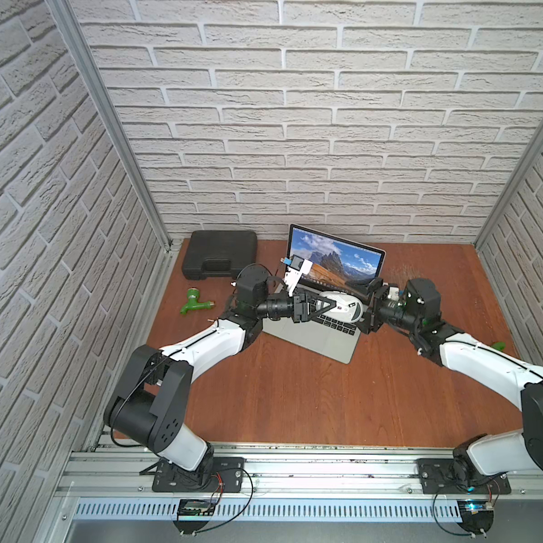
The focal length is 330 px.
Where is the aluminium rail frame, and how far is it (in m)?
(322, 483), 0.752 m
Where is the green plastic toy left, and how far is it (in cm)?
(193, 302), 104.3 cm
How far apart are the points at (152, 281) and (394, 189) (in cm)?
89.9
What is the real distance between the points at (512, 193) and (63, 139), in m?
1.250
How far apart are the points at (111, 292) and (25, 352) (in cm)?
30.4
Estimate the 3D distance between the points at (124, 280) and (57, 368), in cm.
33.1
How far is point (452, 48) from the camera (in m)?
0.775
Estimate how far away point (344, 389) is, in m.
0.886
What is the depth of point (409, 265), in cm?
116.7
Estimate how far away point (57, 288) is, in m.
0.722
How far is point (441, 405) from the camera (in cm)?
86.5
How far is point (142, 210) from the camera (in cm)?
110.6
